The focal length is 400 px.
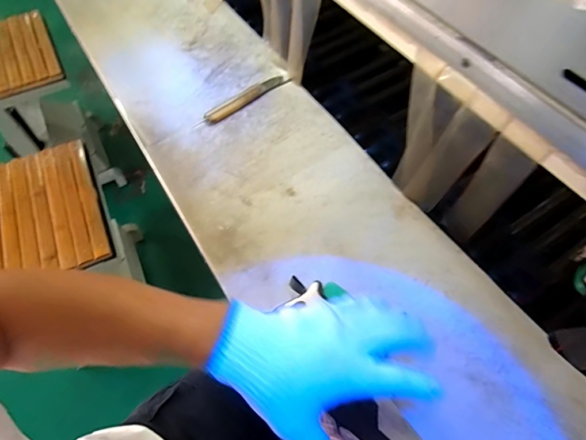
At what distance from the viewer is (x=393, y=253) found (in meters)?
0.549

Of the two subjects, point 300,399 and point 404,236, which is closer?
point 300,399

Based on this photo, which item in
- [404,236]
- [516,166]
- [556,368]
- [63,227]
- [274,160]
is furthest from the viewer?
[63,227]

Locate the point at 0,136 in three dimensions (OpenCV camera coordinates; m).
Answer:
(-0.899, -0.257, 1.238)

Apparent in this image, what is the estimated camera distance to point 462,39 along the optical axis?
0.400 metres

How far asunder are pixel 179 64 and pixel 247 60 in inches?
5.09

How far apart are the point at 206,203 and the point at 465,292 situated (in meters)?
0.381

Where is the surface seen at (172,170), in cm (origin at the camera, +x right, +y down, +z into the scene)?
(-19.3, -7.9, 64.5)

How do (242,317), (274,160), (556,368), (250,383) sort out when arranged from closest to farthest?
(250,383) → (242,317) → (556,368) → (274,160)

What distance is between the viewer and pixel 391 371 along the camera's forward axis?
0.340 m

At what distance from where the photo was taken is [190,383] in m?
0.639

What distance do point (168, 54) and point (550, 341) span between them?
796mm

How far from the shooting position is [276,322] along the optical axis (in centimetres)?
34.9

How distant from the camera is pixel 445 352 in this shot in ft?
1.583

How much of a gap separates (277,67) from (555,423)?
2.260 feet

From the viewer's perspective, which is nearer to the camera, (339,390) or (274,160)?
(339,390)

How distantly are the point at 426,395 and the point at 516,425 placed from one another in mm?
172

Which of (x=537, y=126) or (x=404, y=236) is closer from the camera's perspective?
(x=537, y=126)

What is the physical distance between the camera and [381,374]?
1.106ft

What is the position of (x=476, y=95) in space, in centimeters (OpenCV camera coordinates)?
(18.8, -12.8, 41.3)

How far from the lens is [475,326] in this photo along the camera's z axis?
0.493 meters

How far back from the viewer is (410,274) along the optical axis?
53.4 cm

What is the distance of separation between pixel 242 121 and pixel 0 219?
68.7 cm
